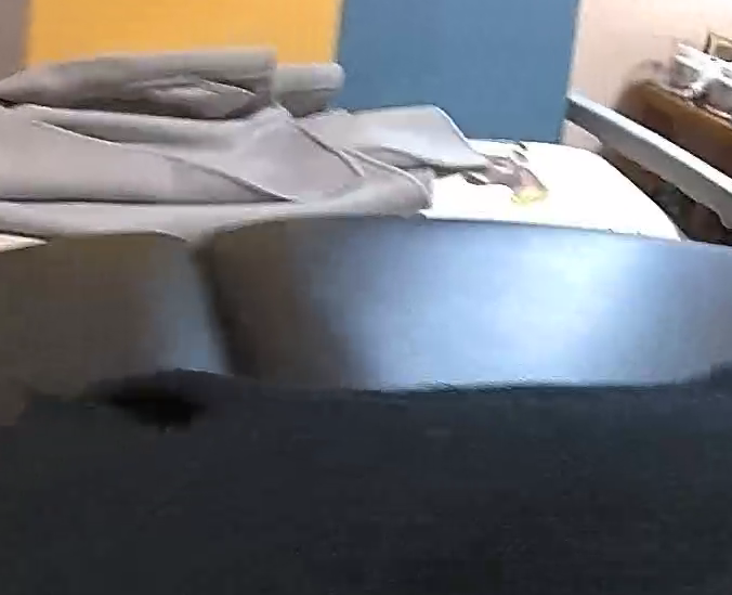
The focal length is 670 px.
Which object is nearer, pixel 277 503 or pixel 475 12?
pixel 277 503

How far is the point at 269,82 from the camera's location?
0.702 meters

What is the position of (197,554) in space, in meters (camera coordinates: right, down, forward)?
(-0.039, 0.055, 0.139)

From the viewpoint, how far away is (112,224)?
535mm

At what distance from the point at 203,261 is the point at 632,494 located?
0.716 ft

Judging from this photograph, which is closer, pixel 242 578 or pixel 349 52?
pixel 242 578

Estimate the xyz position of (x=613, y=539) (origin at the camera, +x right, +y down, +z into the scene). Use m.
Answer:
(0.063, 0.060, 0.154)

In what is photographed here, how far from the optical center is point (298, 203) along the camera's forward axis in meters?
0.588

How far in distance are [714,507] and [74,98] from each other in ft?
2.250

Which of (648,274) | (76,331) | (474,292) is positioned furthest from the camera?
(648,274)

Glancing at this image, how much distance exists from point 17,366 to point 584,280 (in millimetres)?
278

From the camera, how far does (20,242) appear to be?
0.509m

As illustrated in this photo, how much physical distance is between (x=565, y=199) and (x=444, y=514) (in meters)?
0.630

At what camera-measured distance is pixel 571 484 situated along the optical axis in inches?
6.69

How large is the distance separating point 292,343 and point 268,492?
103 mm

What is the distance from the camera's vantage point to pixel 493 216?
653 mm

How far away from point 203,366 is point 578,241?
25.7 cm

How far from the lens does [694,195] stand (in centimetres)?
77.6

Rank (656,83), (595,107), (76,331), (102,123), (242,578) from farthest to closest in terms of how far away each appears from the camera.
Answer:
(656,83), (595,107), (102,123), (76,331), (242,578)

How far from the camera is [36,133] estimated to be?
58.0cm

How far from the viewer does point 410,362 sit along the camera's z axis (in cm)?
25.6

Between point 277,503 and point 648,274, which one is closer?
point 277,503

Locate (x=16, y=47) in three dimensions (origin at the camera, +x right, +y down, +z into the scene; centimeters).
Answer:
(-40.7, -32.3, 67.7)
